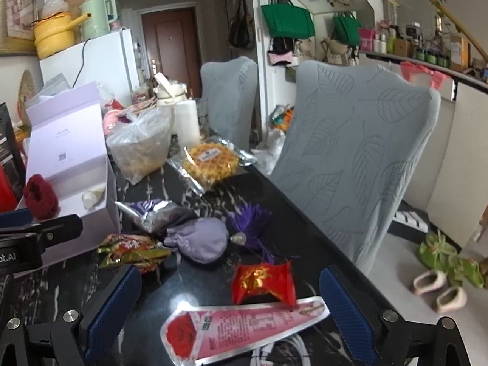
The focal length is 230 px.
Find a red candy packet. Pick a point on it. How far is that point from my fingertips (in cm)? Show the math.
Where the fingertips would meet: pixel (232, 263), depth ≈ 12.9 cm
Red candy packet: pixel (257, 279), depth ≈ 20.5 cm
Forward = object depth − fingertip depth = 20.5 − 12.9 = 7.6 cm
Right of the fingertips ≈ 2.4 cm
Down from the fingertips ≈ 3.8 cm
Total distance = √(forward² + right² + down²) = √(7.6² + 2.4² + 3.8²) = 8.8 cm
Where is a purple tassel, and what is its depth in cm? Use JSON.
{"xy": [251, 223], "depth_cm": 30.9}
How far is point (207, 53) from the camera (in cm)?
324.1
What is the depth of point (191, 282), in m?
0.251
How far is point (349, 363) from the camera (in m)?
0.151
